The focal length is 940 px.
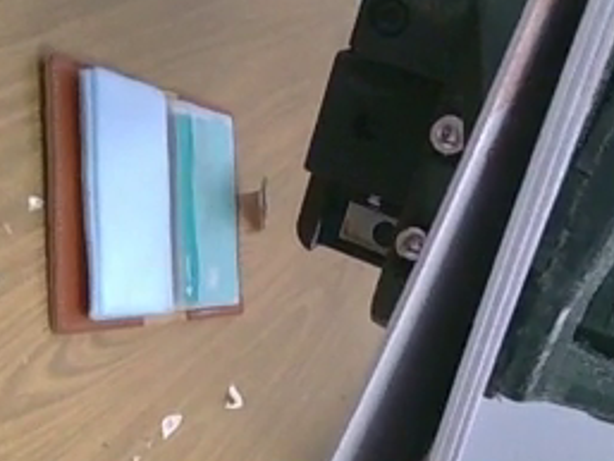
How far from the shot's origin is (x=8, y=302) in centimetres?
31.2

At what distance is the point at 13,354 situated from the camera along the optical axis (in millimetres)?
312

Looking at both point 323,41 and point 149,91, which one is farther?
point 323,41

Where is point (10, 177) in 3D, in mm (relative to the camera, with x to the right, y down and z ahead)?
(-103, -18, 319)

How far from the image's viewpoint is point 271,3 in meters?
0.557

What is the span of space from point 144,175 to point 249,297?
0.134 metres

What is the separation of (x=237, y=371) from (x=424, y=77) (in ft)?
1.046

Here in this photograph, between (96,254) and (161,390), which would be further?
(161,390)

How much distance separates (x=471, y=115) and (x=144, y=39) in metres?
0.278

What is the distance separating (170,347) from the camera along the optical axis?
0.418 metres

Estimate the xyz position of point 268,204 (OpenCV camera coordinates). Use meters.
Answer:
(-0.023, -0.014, 0.534)

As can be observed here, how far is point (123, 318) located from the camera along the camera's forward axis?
1.206ft

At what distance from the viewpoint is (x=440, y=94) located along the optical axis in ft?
0.608

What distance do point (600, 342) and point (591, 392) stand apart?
0.039ft

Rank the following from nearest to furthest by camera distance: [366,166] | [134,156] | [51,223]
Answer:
[366,166] < [51,223] < [134,156]

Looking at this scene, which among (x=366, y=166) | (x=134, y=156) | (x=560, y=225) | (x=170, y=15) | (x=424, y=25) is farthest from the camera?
(x=170, y=15)

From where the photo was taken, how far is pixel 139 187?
384mm

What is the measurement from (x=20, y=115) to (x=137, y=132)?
0.219 feet

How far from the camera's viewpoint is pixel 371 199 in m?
0.202

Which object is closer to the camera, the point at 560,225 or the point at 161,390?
the point at 560,225

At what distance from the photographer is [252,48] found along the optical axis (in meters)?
0.526

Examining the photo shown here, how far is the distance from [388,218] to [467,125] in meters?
0.043

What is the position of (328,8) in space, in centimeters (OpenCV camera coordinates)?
(1.3, -15.0, 65.6)
